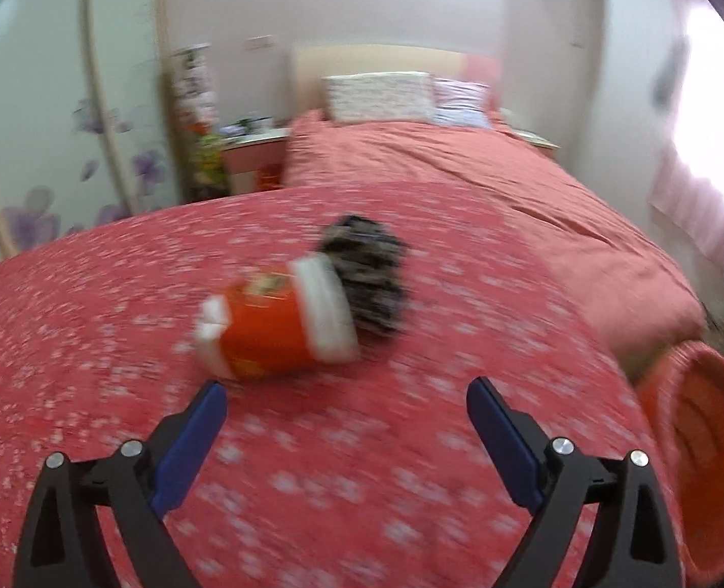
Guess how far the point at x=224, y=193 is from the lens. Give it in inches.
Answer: Around 76.7 inches
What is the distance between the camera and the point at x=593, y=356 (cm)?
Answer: Around 18.3 centimeters
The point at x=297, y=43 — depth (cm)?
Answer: Around 151.6 centimeters
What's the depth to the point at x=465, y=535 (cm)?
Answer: Around 10.8 centimeters
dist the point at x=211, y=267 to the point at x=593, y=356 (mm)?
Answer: Around 324 millimeters
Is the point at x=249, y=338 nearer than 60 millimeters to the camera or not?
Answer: No
